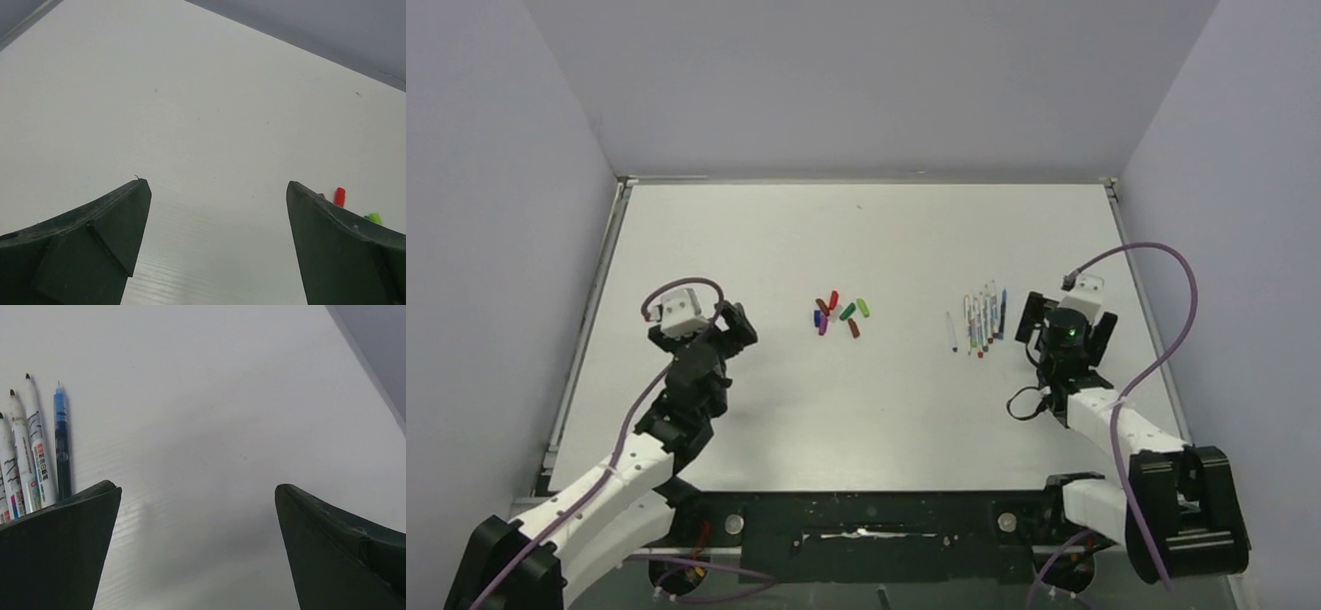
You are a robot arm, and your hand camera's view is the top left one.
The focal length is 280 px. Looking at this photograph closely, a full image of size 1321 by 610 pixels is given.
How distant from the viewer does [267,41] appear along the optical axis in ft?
1.681

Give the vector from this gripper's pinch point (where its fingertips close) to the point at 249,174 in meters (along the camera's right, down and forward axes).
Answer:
(0.052, 0.009, 0.198)

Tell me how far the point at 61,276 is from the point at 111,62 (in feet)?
1.210

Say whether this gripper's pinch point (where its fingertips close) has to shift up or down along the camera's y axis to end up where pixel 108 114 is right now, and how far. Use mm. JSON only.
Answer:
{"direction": "up", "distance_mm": 65}

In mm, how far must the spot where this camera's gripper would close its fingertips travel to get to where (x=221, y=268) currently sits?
164

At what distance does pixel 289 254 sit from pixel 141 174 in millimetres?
188

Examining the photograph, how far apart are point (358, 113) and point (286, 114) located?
0.151m

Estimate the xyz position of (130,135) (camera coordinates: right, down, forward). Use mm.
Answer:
(-87, -21, 341)

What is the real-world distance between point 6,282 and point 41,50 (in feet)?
1.308

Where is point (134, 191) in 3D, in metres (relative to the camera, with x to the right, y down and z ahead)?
(-0.031, 0.018, 0.129)

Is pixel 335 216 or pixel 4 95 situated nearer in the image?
pixel 335 216

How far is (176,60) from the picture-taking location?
428mm

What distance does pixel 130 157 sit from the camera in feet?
1.065

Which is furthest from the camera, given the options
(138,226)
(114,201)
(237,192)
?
(237,192)

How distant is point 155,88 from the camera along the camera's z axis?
15.30 inches

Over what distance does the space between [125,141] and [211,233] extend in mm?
146

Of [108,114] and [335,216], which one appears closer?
[335,216]

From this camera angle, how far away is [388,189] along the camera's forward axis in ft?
1.261

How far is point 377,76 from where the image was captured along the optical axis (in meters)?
0.553

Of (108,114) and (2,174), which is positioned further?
(108,114)

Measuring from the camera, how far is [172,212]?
0.300 metres

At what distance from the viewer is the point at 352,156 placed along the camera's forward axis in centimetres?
40.4

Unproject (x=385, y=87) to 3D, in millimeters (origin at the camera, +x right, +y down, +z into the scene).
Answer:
(369, -132, 526)

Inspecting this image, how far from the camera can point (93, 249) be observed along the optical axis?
92mm

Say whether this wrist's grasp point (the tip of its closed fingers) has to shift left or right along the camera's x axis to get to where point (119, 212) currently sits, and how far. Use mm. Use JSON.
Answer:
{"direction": "left", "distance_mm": 41}

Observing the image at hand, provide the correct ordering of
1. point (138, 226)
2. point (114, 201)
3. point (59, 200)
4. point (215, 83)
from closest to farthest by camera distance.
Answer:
1. point (114, 201)
2. point (138, 226)
3. point (59, 200)
4. point (215, 83)

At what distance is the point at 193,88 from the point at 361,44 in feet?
1.248
